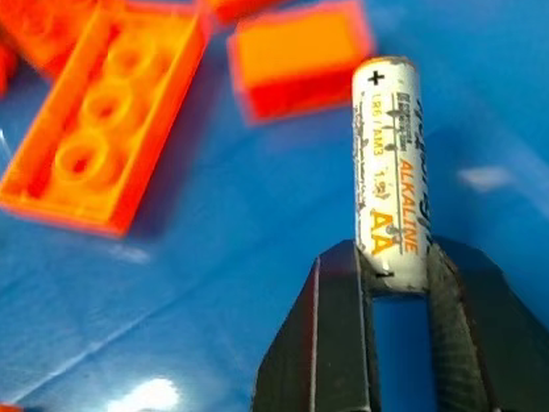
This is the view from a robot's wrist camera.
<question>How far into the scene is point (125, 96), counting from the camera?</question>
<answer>Roughly 14.0 cm.</answer>
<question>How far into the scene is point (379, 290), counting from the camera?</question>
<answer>Roughly 9.2 cm.</answer>
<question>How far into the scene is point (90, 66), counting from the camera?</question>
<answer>Roughly 15.1 cm.</answer>
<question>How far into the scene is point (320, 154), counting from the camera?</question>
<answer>Roughly 13.4 cm.</answer>
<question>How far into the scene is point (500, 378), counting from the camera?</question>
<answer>Roughly 5.9 cm.</answer>
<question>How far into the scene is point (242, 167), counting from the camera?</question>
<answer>Roughly 13.6 cm.</answer>
